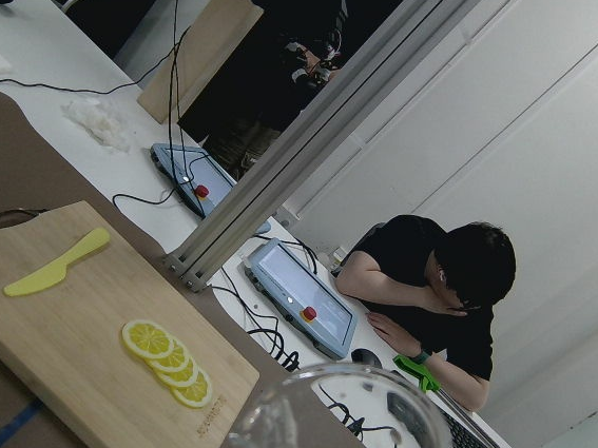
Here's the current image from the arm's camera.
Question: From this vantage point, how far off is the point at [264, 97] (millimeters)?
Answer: 1597 millimeters

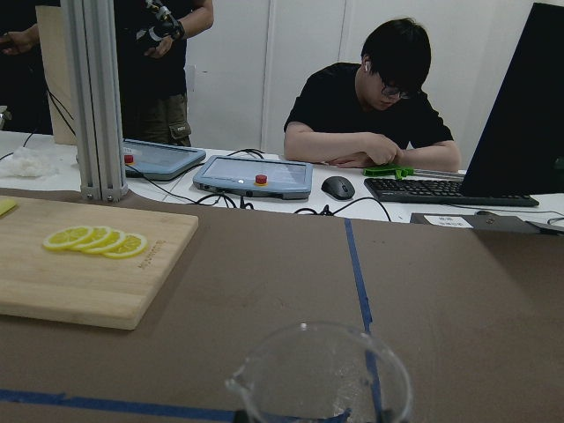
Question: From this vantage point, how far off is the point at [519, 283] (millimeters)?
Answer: 537 millimeters

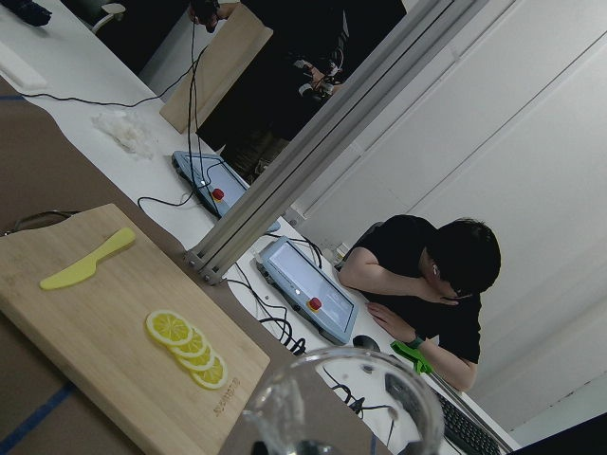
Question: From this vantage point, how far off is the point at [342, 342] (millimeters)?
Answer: 1041 millimeters

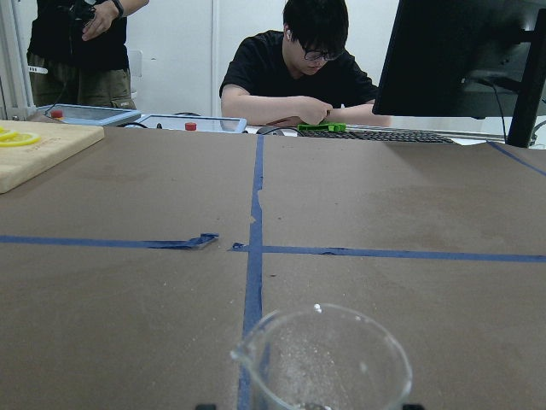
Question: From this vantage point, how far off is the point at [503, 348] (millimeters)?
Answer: 217 millimeters

